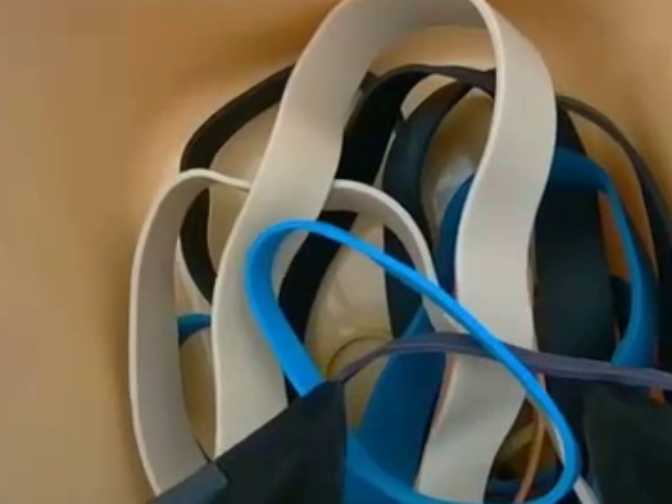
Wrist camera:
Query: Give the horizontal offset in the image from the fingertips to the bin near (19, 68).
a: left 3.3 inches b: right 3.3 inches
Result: a
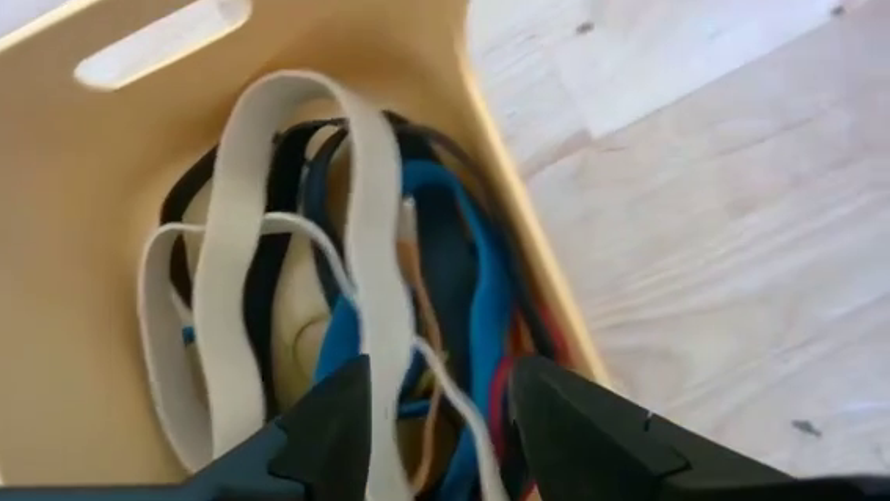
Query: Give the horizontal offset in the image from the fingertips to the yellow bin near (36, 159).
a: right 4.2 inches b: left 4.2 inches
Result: b
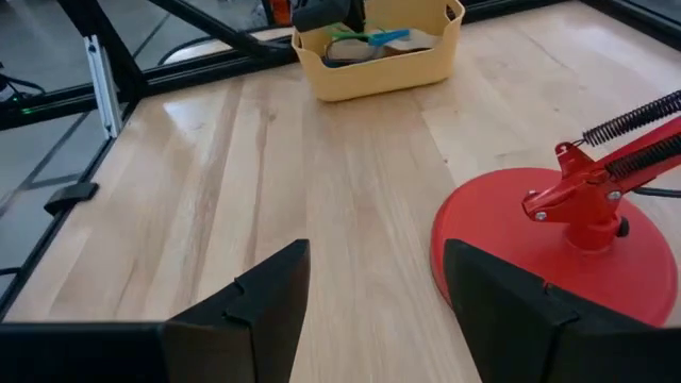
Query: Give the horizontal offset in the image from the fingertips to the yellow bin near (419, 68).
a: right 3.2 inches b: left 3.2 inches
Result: a
